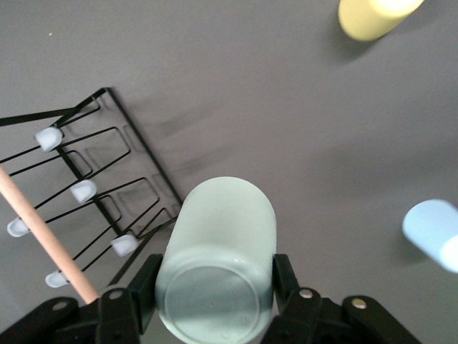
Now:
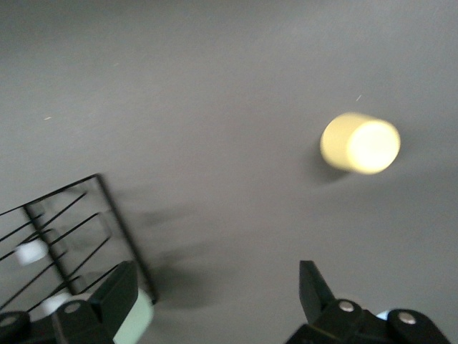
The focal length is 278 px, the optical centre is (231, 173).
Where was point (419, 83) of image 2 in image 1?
out of view
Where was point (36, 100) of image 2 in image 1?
[35, 15]
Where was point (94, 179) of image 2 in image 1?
[106, 94]
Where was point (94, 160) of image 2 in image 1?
[103, 72]
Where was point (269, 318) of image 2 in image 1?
[300, 220]
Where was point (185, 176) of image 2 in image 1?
[197, 76]
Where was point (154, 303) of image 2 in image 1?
hidden
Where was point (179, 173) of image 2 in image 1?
[190, 73]
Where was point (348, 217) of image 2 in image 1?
[376, 98]
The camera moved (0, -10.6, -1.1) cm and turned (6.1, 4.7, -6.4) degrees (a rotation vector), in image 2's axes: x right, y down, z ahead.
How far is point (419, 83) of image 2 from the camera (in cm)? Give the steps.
In image 1: out of view, so can't triangulate
Estimated depth: about 37.1 cm
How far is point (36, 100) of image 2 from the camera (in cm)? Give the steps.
In image 1: (35, 15)
Lens distortion: small
Corrected for the turn = (35, 15) rotated by (-6.1, -4.7, 6.4) degrees = (29, 22)
Parallax in y = 22 - 100 = -78 px
Pixels from centre = 22 - 173 = -151 px
Depth = (focal length * move down - pixels from centre * move ahead) / parallax = (278 * (-10.6) - (-151) * (-1.1)) / (-78) = (-2946.8 - 166.1) / (-78) = -3112.9 / (-78) = 39.9 cm
